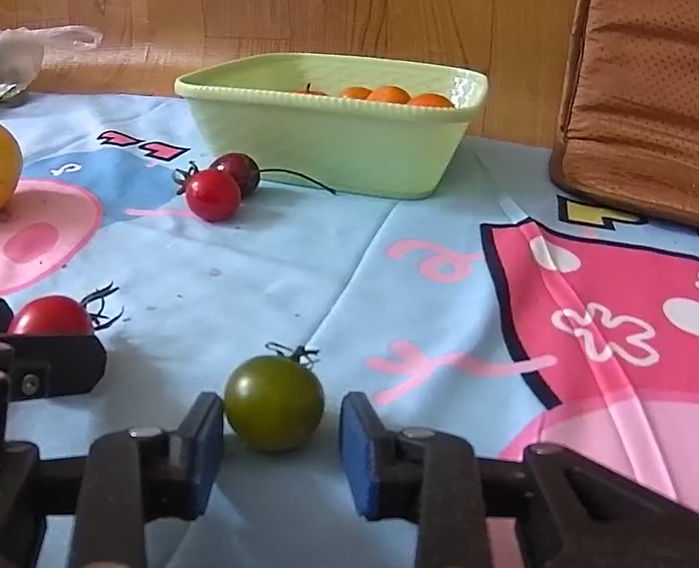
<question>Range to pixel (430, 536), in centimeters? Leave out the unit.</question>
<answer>6.8</answer>
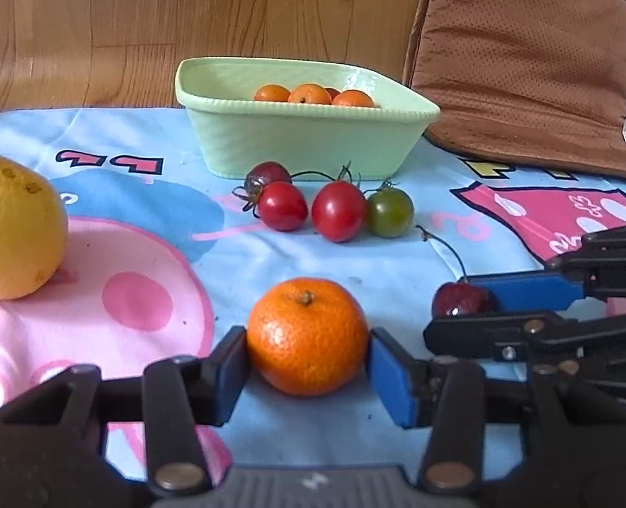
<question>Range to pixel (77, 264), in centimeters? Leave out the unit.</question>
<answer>19.3</answer>
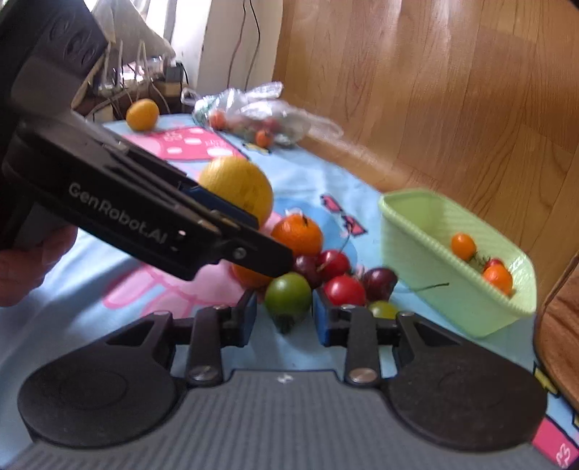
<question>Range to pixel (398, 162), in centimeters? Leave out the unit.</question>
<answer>41.8</answer>
